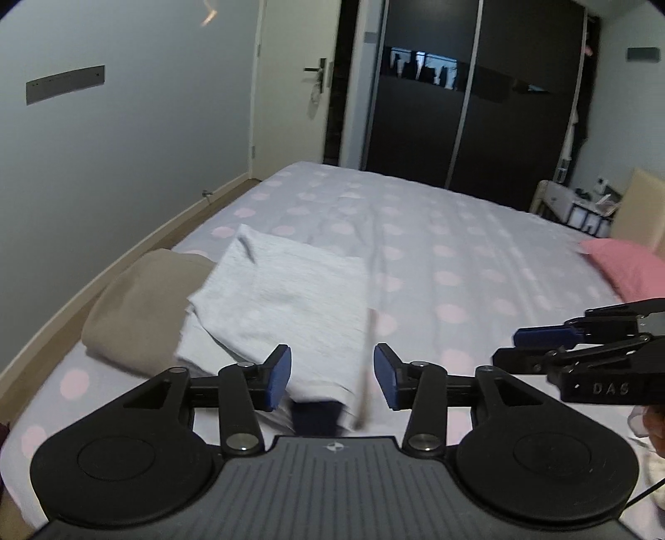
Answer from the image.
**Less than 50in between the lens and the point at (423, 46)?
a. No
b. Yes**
a

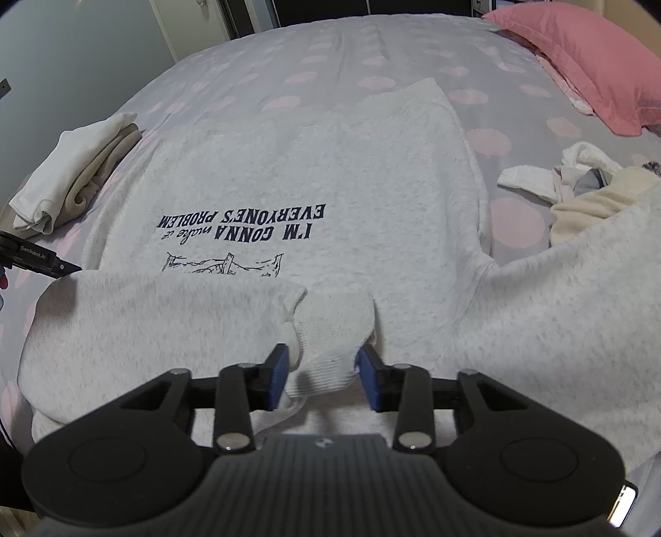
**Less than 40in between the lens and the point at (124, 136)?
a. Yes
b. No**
a

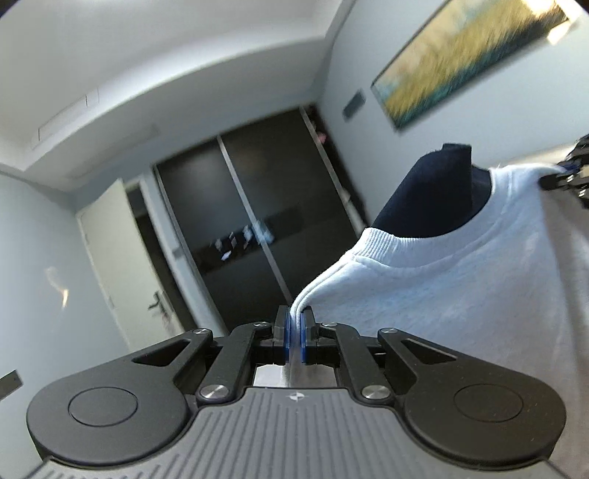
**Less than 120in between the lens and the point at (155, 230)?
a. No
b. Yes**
b

